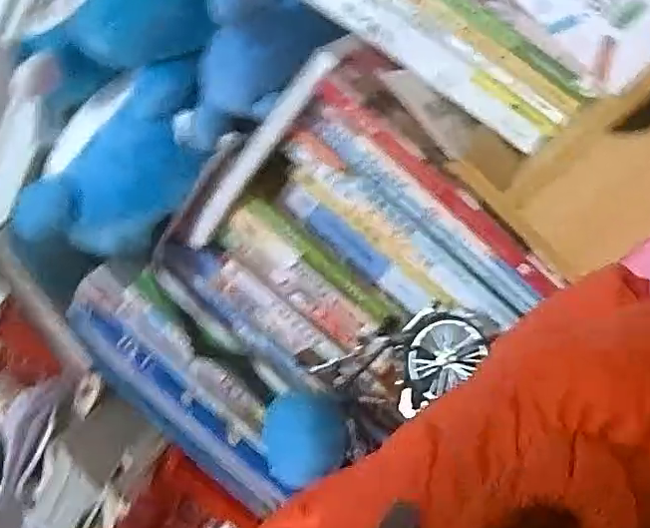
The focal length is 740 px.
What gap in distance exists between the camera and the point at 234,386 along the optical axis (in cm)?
62.1

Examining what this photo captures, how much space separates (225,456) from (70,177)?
0.27 metres

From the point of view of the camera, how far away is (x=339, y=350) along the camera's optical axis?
1.947 feet

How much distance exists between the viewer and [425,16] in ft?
1.61

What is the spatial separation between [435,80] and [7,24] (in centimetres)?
50.7

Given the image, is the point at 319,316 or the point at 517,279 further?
the point at 319,316

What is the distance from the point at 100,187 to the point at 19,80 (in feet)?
0.37

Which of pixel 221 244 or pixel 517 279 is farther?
pixel 221 244

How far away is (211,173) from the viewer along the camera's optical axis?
0.57 metres

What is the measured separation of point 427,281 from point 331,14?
21.0 cm

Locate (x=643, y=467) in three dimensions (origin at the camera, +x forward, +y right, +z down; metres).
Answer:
(0.087, 0.040, 0.026)

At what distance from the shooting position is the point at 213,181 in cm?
57.5

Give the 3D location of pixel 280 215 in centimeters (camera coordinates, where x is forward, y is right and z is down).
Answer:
(57.6, -3.5, -3.8)

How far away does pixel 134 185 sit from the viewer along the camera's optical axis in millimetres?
588

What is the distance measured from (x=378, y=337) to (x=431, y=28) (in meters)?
0.24

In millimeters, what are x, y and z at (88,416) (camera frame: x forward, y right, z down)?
(660, -223, 133)

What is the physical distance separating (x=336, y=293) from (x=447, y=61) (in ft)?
0.64

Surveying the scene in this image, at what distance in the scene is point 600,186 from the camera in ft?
1.37

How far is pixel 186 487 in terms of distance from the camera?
2.134 feet

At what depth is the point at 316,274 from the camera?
0.58 meters
